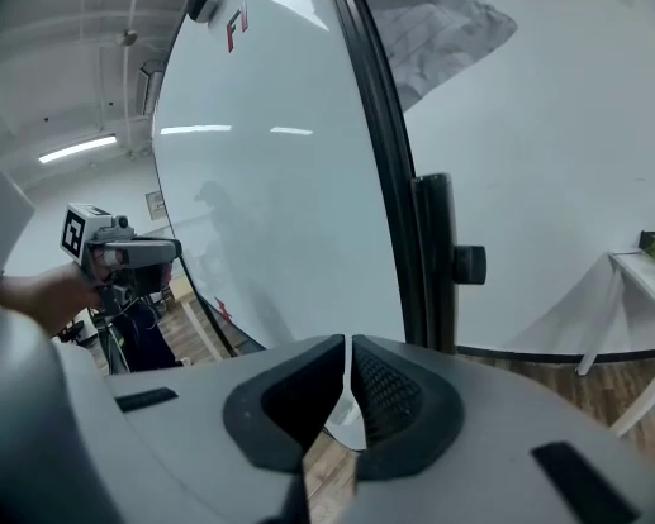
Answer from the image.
Q1. How far does the spot at pixel x=176, y=337 lie from the point of view of this shot? Round it.
A1. 219 centimeters, roughly.

Q2. distance from camera to the spot at pixel x=403, y=299? Round it.
A2. Its depth is about 14 centimeters.

Q3. What is the distance between the camera and the spot at pixel x=360, y=104? Round it.
A3. About 10 centimeters from the camera.

Q4. Is it the spot at pixel x=222, y=177 or the spot at pixel x=305, y=251 that's farther from the camera?
A4. It's the spot at pixel x=222, y=177.

Q5. How far is the spot at pixel x=213, y=103 from where the picture was taken? Round it.
A5. The depth is 21 centimeters.

Q6. In this picture, how far from the camera is the spot at pixel x=224, y=109? Round it.
A6. Looks like 19 centimeters.

